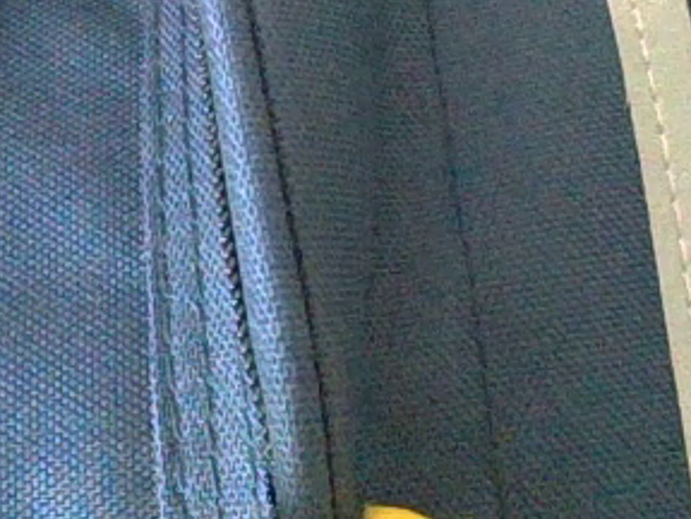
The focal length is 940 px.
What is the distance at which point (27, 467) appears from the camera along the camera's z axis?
4.45 inches

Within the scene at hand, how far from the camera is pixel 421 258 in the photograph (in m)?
0.124

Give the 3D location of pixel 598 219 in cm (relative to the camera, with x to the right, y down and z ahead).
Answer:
(3.4, -0.5, 12.7)

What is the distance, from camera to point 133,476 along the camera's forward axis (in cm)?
11.0

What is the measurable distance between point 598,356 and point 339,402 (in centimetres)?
4.7

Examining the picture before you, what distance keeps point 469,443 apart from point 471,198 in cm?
3.2

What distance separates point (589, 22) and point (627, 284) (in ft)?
0.118

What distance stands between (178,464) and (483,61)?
0.067 m

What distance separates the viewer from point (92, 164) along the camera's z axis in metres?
0.122

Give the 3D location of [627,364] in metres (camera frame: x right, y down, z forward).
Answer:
(0.036, 0.013, 0.123)

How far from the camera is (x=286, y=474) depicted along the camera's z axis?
0.288ft

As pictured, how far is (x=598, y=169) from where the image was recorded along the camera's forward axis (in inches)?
5.02

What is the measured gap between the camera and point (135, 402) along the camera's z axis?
0.362 feet

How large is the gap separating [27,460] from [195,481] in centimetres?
2.3

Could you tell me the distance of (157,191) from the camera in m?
0.116

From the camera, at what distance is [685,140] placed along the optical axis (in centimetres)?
12.6

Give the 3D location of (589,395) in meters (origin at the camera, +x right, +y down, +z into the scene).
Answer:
(0.031, 0.017, 0.123)

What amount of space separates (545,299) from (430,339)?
0.055 feet
